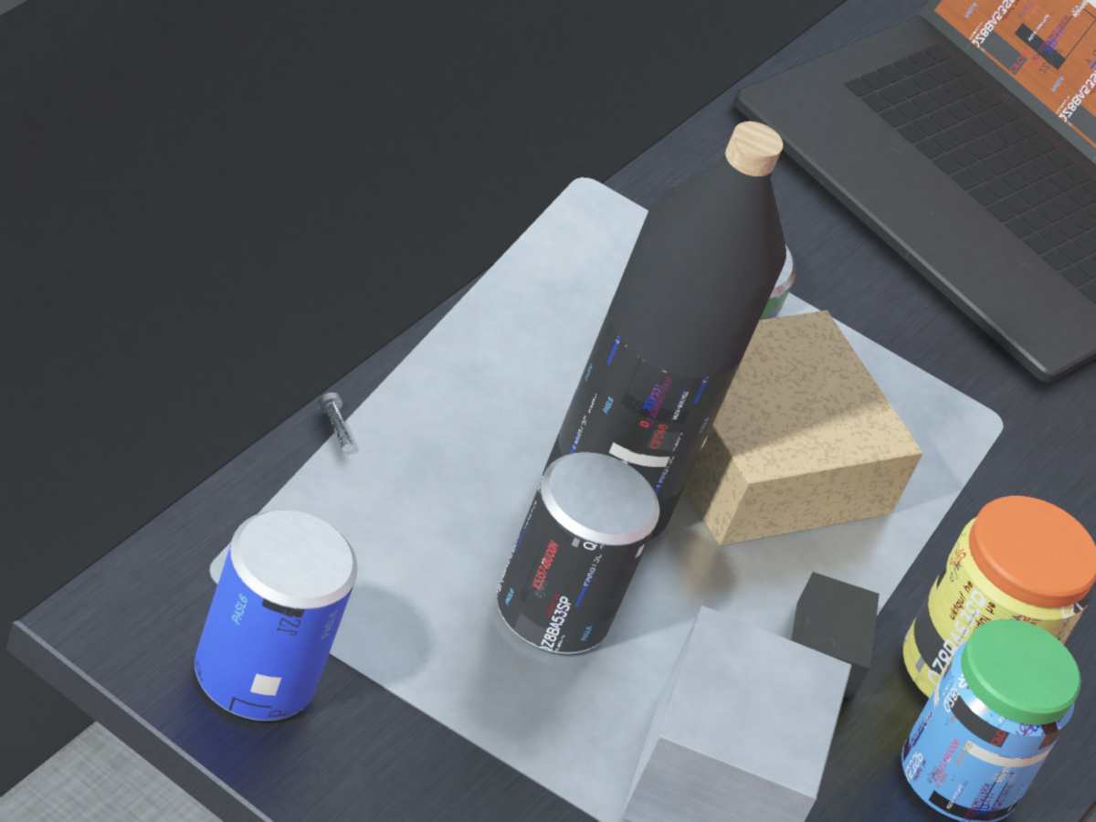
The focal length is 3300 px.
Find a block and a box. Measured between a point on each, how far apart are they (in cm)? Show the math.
Block: pixel (837, 624), depth ~ 207.0 cm
Box: pixel (738, 728), depth ~ 191.9 cm
Gap in the image plane ~ 8.7 cm
Depth gap = 207.0 - 191.9 = 15.1 cm
Straight-line distance = sqrt(gap in the image plane**2 + depth gap**2) = sqrt(8.7**2 + 15.1**2) = 17.4 cm
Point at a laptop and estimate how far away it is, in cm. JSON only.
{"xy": [966, 159], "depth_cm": 247.8}
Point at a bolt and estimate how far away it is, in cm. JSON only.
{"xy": [331, 409], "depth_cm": 210.7}
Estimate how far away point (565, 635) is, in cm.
201.3
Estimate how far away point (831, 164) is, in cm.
242.9
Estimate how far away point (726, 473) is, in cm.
211.4
